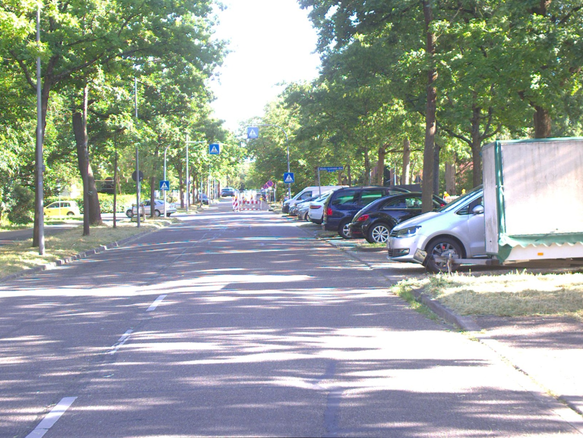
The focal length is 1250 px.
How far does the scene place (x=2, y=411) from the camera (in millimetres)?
9411

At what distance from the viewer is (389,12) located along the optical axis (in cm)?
3412

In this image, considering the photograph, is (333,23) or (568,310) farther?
(333,23)

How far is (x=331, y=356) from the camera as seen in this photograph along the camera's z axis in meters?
12.1

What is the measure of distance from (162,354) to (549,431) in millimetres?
5076

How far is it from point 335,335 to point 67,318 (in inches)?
188

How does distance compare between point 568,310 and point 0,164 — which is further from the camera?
point 0,164

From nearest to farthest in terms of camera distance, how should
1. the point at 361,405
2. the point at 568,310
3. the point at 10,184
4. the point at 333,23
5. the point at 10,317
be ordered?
the point at 361,405, the point at 568,310, the point at 10,317, the point at 333,23, the point at 10,184

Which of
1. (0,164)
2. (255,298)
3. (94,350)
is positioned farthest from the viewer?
(0,164)

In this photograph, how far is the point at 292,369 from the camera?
37.1 feet

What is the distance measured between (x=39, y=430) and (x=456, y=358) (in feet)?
15.5

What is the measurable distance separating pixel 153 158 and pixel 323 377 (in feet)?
211

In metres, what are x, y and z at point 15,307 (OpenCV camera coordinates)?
(-4.29, 1.35, 19.33)

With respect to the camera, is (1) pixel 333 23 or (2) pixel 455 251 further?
(1) pixel 333 23

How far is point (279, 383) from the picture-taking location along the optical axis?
33.6ft

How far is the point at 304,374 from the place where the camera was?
1081cm

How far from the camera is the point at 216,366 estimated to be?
11.4 m

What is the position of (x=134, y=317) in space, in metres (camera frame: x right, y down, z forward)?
(-2.12, 1.32, 16.85)

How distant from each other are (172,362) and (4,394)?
1.88 metres

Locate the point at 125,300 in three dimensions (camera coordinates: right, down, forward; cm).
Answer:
(-261, 128, 1961)

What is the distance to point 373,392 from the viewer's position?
9836 mm

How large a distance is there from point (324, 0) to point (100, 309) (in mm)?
16122

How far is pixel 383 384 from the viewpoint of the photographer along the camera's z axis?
1040 centimetres
